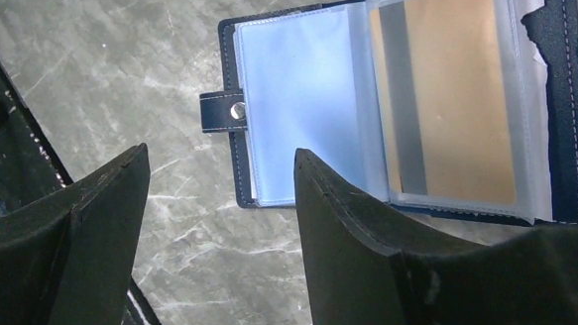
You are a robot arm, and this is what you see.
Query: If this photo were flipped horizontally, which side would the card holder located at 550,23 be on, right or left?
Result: Left
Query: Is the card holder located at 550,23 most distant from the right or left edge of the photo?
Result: Left
